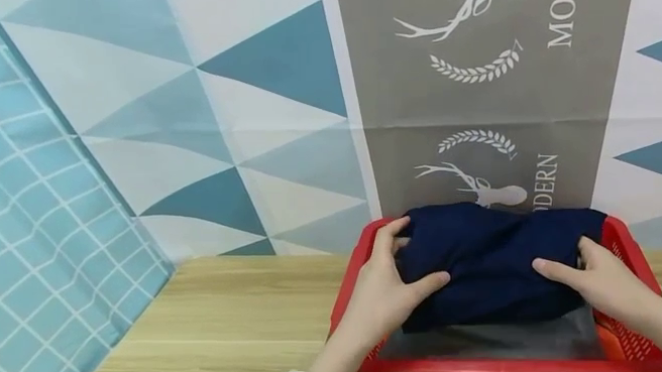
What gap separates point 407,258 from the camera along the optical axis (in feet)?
1.478

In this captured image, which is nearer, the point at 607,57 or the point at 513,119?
the point at 607,57

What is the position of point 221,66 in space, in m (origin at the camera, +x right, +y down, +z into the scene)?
(-0.122, -0.154, 0.592)

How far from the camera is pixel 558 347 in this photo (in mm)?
436

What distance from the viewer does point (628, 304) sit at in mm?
333

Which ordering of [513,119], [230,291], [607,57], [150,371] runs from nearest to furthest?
[607,57] < [513,119] < [150,371] < [230,291]

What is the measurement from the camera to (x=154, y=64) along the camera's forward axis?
608 mm

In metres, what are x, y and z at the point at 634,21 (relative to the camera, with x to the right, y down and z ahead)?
(0.311, -0.192, 0.439)

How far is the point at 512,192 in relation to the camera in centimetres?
61.0

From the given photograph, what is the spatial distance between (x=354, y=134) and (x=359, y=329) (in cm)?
30.5

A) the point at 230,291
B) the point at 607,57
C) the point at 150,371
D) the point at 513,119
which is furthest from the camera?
the point at 230,291

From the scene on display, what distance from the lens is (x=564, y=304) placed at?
41.1 cm

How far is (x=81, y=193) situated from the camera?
697mm

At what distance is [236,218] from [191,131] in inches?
6.62

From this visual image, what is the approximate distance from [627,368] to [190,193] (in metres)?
0.616

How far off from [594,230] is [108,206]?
25.16 inches

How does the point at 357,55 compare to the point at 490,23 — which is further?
the point at 357,55

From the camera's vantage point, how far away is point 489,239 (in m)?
0.445

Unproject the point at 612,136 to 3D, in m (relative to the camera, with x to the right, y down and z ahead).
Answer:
(0.343, -0.070, 0.523)

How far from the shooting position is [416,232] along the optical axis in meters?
0.467

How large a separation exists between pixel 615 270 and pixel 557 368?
137 millimetres

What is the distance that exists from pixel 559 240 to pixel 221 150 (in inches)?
17.90

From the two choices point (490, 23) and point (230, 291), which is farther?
point (230, 291)
